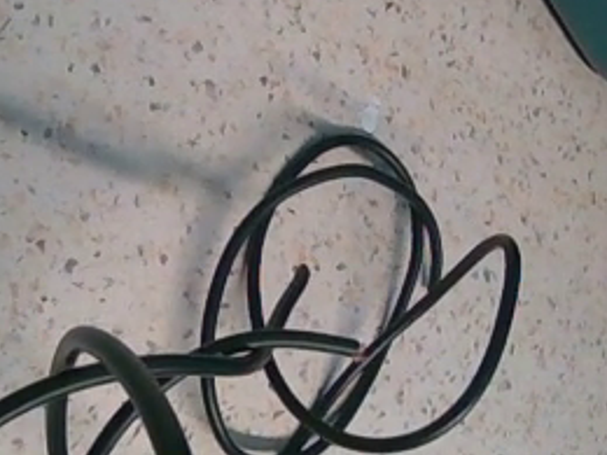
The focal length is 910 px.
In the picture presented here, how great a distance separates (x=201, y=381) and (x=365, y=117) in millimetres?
85

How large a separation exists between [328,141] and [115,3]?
7.0 cm

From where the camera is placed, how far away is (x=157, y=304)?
0.202 m

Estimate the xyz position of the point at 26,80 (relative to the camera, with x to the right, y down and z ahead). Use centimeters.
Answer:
(-5.5, -2.9, 17.5)

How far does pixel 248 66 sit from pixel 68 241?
64 mm

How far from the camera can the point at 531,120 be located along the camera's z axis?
0.306 metres

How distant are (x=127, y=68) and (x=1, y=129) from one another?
0.108ft

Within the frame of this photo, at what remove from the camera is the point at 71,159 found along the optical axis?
18.3 centimetres

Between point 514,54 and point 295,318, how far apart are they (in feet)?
0.400

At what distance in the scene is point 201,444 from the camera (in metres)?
0.214

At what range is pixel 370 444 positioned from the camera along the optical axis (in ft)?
0.803

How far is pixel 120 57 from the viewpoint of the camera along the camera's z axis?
190 mm

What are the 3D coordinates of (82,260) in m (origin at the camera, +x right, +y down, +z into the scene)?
(-0.046, 0.007, 0.187)

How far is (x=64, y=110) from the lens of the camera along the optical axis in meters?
0.182

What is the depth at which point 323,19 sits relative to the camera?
23.5cm

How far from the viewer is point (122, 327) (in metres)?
0.195

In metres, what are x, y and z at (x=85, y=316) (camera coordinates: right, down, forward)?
(-0.046, 0.019, 0.188)

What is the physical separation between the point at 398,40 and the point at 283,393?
0.335ft

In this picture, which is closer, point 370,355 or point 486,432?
point 370,355
